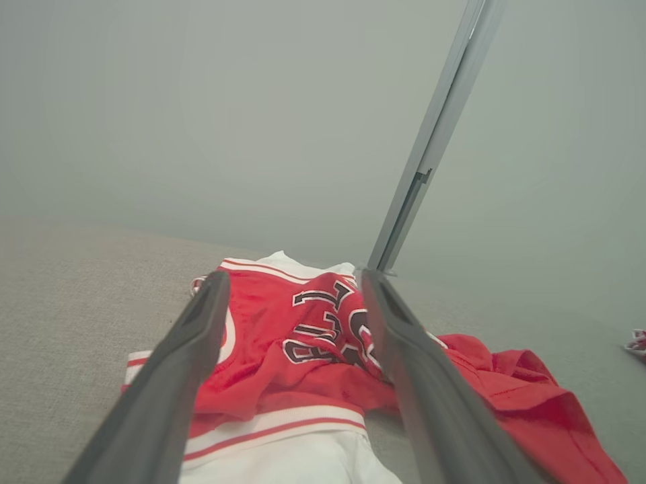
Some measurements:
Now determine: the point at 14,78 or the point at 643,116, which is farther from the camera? The point at 643,116.
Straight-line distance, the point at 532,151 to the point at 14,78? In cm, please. 99.4 cm.
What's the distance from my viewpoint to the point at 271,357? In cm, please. 21.6 cm.
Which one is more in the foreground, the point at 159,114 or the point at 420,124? The point at 159,114.
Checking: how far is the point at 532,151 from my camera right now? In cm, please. 74.9 cm.
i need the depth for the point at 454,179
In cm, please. 74.8 cm.
